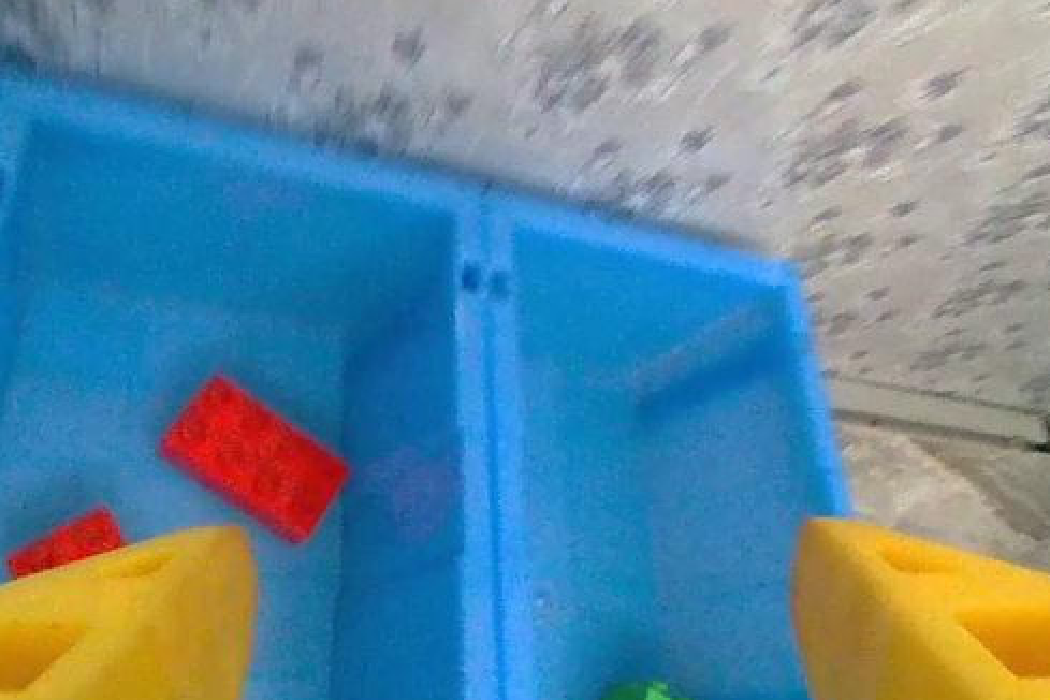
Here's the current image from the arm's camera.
**Question:** is the red lego at [237, 445] less than 0.6 inches across
[A] Yes
[B] No
**Answer:** B

**Question:** Right or left? Which way must the red lego at [237, 445] be moved for it to appear horizontally centred in the photo?
[A] left
[B] right
**Answer:** B

